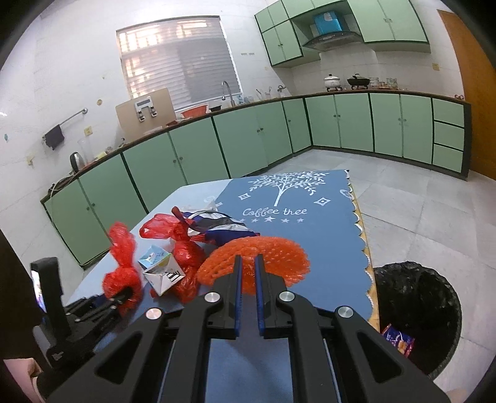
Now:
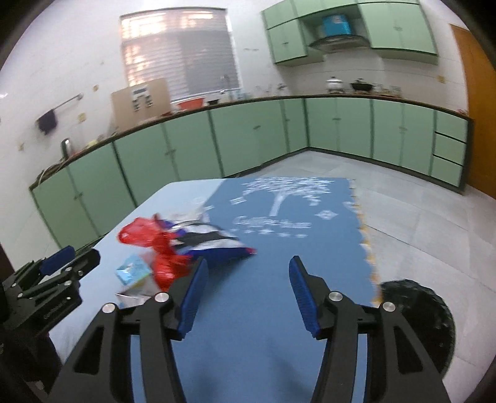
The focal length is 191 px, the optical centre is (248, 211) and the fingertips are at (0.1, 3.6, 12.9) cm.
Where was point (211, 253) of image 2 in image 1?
[221, 234]
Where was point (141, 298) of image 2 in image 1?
[165, 276]
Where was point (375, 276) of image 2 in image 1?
[367, 249]
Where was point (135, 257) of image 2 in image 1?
[156, 247]
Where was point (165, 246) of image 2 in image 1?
[182, 233]
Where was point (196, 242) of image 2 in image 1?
[209, 226]
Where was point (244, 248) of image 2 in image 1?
[249, 232]
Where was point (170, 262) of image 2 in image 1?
[187, 245]
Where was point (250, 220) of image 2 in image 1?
[255, 212]
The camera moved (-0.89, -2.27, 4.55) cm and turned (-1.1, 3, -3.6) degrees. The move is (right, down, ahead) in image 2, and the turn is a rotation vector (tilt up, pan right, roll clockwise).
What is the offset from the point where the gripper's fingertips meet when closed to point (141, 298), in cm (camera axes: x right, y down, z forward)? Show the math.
Match in image 1: (165, 276)
Lens distortion: too large to triangulate
Depth ~ 16.0 cm
Right of the camera ~ -11.0 cm
Down from the camera ~ 9.1 cm
From the fingertips = (right, down, depth) - fingertips = (-11.0, 9.1, 16.0) - (0.1, 3.6, 12.9) = (-11.1, 5.5, 3.1) cm
Between the fingers? no
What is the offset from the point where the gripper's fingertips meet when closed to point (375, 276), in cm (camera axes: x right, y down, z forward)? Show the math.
Match in image 1: (367, 249)
Lens distortion: too large to triangulate
Depth ~ 19.7 cm
Right of the camera ~ 16.5 cm
Down from the camera ~ 8.4 cm
From the fingertips = (right, down, depth) - fingertips = (16.5, 8.4, 19.7) - (0.1, 3.6, 12.9) = (16.4, 4.8, 6.8) cm
Between the fingers? no
